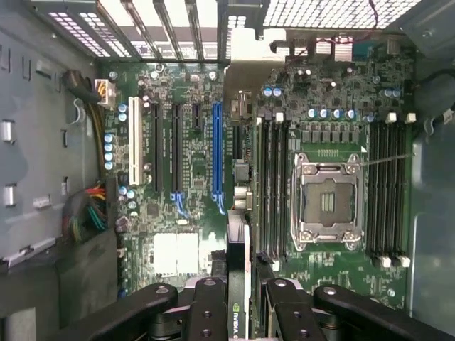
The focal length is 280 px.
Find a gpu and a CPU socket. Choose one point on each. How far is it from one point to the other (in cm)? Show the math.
Gpu: at (239, 298), depth ≈ 12.9 cm
CPU socket: at (325, 202), depth ≈ 29.2 cm
Difference in the image plane ≈ 10.0 cm
Depth difference = 29.2 − 12.9 = 16.3 cm
Distance = √(difference in the image plane² + depth difference²) = √(10.0² + 16.3²) = 19.1 cm
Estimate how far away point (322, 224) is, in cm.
29.2
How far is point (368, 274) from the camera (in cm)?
30.0
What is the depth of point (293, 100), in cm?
28.8
